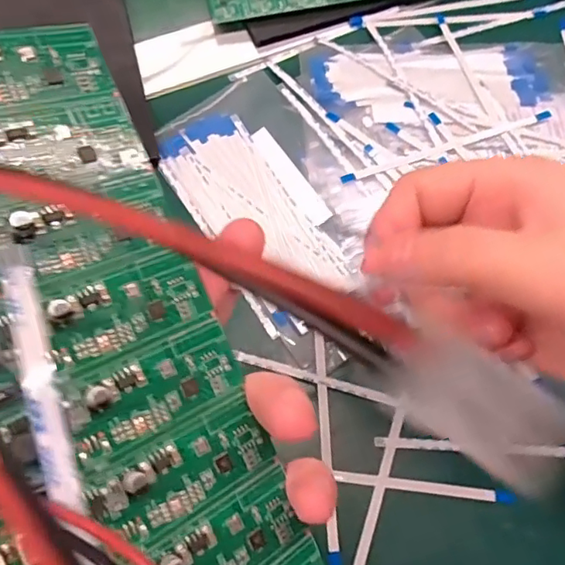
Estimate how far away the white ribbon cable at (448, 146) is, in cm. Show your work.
Endpoints: (342, 182), (551, 115)
Physical size ~ 11.6 cm
Size in pixels = sqrt((551 - 342)**2 + (182 - 115)**2) = 219 px
Focal length ~ 540 px
Depth = focal length * physical size / size in pixels = 540 * 11.6 / 219 = 28.6 cm
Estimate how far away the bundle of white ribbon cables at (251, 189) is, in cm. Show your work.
Endpoints: (193, 122), (341, 283)
Physical size ~ 11.3 cm
Size in pixels = sqrt((341 - 193)**2 + (283 - 122)**2) = 219 px
Depth = focal length * physical size / size in pixels = 540 * 11.3 / 219 = 27.9 cm
